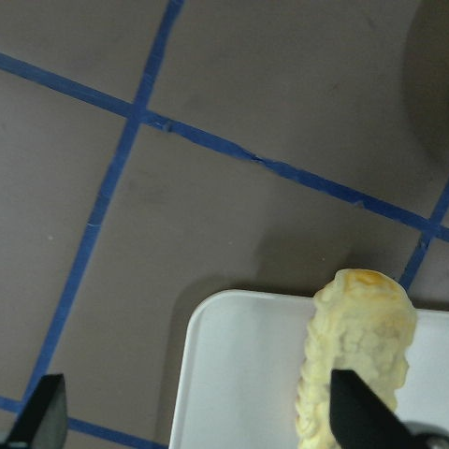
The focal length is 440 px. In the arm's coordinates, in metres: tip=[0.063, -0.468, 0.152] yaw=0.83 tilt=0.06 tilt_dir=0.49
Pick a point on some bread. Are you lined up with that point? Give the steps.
Bread: pixel (361, 326)
Spot straight below the gripper: (166, 274)
Gap right in the image ≈ 0.123 m
Gap up in the image ≈ -0.026 m
Image right, in the arm's axes = (cos(yaw), sin(yaw)) = (cos(0.83), sin(0.83)) = (0.675, 0.738)
Image up, in the arm's axes = (-sin(yaw), cos(yaw)) = (-0.738, 0.675)
Move = gap right · image right + gap up · image up = 0.123 · (0.675, 0.738) + (-0.026) · (-0.738, 0.675) = (0.102, 0.073) m
Goal = tip + move = (0.063, -0.468) + (0.102, 0.073) = (0.165, -0.395) m
Distance to move = √(0.102² + 0.073²) = 0.125 m
Lined up (within 0.02 m)? 0.125 ≥ 0.02, so no
